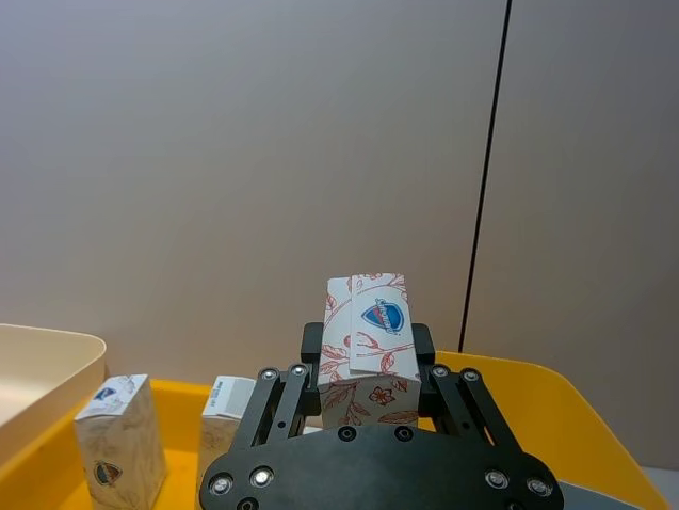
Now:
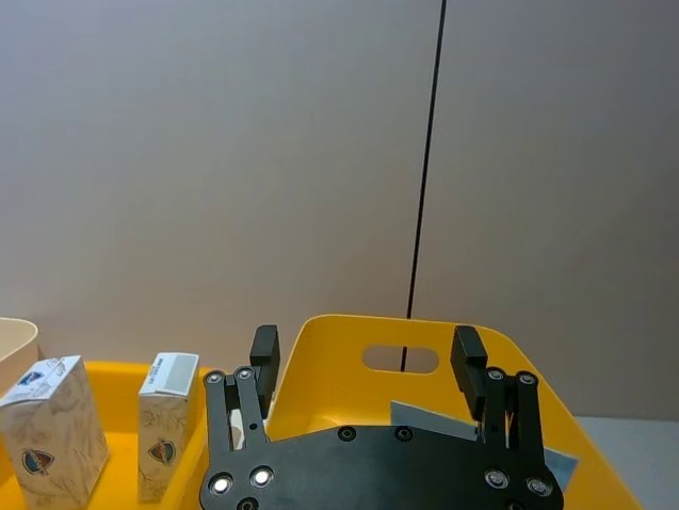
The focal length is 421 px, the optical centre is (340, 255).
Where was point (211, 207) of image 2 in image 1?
[271, 236]
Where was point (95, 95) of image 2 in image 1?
[171, 131]
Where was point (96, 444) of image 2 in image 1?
[157, 460]
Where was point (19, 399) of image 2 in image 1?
[96, 413]
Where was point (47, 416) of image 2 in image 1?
[119, 431]
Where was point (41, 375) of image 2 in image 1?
[113, 391]
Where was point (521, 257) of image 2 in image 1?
[581, 295]
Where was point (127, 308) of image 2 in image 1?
[187, 330]
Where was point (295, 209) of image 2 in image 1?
[351, 240]
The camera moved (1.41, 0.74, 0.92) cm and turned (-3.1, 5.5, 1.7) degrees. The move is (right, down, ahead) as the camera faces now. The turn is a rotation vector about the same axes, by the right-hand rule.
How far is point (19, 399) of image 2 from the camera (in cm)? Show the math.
Same point in image 1: (96, 413)
Lens distortion: small
With the camera's turn undone = (96, 413) rotated by (3.1, -5.5, -1.7) degrees = (49, 404)
Shift in x = 49 - 19 = 30 px
Pixels from centre = 49 - 340 = -291 px
Depth = (focal length · move right - pixels from centre · move ahead) / shift = (421 · 1.41 - (-291) · 0.92) / 30 = (593.61 - (-267.72)) / 30 = 861.33 / 30 = 28.7 cm
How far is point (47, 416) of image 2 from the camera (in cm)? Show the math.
Same point in image 1: (119, 431)
Lens distortion: small
With the camera's turn undone = (119, 431) rotated by (3.1, -5.5, -1.7) degrees = (76, 421)
Shift in x = 76 - 47 = 29 px
Pixels from centre = 76 - 340 = -264 px
Depth = (focal length · move right - pixels from centre · move ahead) / shift = (421 · 1.41 - (-264) · 0.92) / 29 = (593.61 - (-242.88)) / 29 = 836.49 / 29 = 28.8 cm
